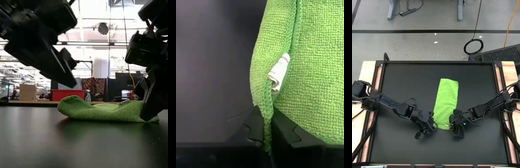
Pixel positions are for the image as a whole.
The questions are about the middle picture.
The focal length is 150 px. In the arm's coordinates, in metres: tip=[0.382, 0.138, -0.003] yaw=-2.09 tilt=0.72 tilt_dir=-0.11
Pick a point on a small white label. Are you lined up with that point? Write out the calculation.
Small white label: pixel (278, 72)
Spot straight below the gripper: (266, 110)
Gap right in the picture ≈ 0.014 m
Gap up in the picture ≈ 0.020 m
Picture right, in the arm's axes = (cos(yaw), sin(yaw)) = (cos(-2.09), sin(-2.09)) = (-0.496, -0.868)
Picture up, in the arm's axes = (-sin(yaw), cos(yaw)) = (0.868, -0.496)
Move = gap right * picture right + gap up * picture up = 0.014 * (-0.496, -0.868) + 0.020 * (0.868, -0.496) = (0.010, -0.022) m
New position = tip + move = (0.382, 0.138) + (0.010, -0.022) = (0.392, 0.116) m
Distance to move = sqrt(0.010^2 + (-0.022)^2) = 0.024 m
Lined up (within 0.02 m)? 0.024 >= 0.02, so no
